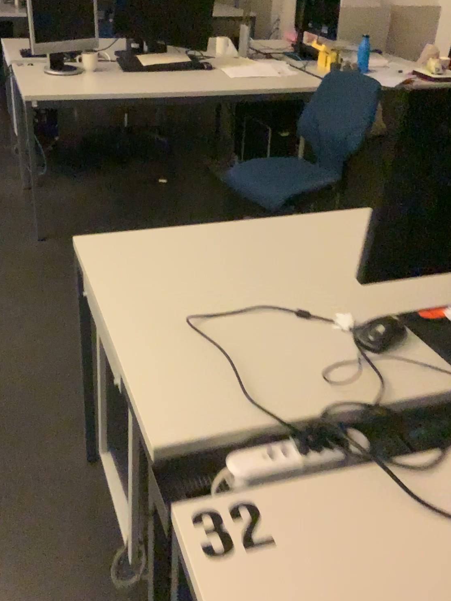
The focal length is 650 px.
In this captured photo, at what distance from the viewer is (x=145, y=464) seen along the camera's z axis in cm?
104

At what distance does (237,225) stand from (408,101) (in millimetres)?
756

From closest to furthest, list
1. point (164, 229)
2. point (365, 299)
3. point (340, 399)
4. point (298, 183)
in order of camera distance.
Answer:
point (340, 399)
point (365, 299)
point (164, 229)
point (298, 183)

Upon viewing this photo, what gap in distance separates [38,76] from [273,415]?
2795mm

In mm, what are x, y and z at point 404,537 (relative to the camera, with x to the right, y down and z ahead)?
(235, 310, 883)

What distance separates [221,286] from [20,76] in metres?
2.39

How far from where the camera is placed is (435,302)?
1.43 meters

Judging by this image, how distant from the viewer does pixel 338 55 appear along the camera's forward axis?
4068mm

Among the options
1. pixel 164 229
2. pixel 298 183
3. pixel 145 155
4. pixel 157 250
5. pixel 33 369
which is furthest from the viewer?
pixel 145 155

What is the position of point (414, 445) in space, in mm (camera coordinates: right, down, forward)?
(309, 238, 1097)

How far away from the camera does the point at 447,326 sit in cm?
133

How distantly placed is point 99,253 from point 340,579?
0.97 metres

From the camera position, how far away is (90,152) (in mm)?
4423

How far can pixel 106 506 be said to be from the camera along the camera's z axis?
1.75 metres

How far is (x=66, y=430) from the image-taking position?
2080mm

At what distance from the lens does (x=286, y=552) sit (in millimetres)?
846

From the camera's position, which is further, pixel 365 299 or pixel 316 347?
pixel 365 299

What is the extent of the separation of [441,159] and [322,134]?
7.15 feet

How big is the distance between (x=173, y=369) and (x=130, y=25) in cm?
290

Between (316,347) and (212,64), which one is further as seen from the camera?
(212,64)

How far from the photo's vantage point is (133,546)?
1530 mm

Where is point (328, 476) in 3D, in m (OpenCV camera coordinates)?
(0.15, 0.25, 0.97)
